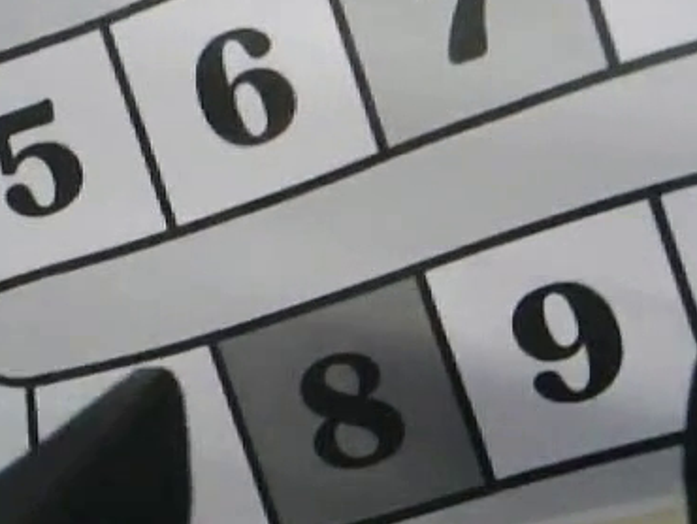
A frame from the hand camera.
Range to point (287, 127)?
18.2 cm
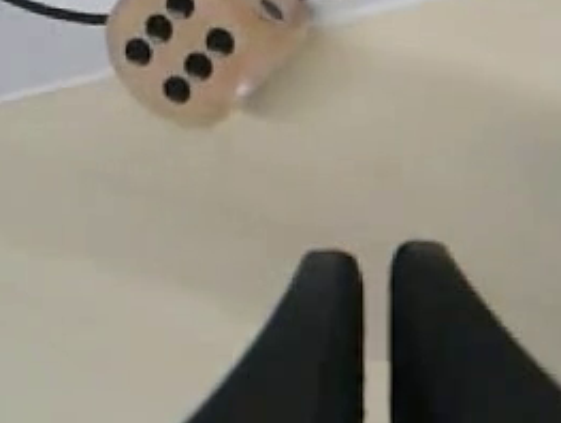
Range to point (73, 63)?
23.1 cm
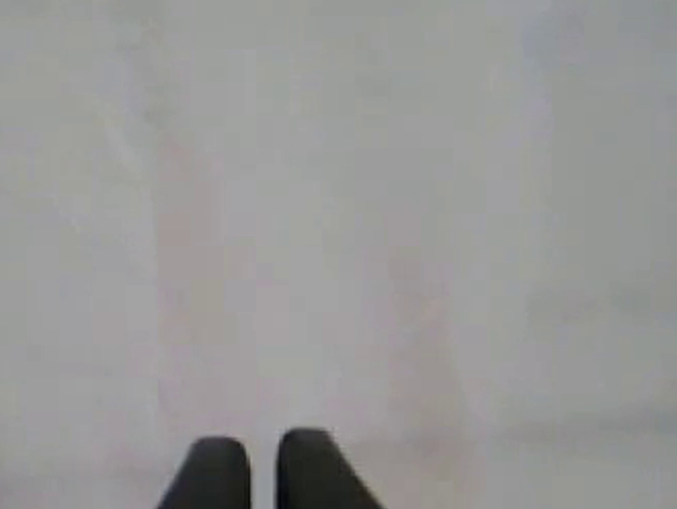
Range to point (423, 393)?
74.6 cm
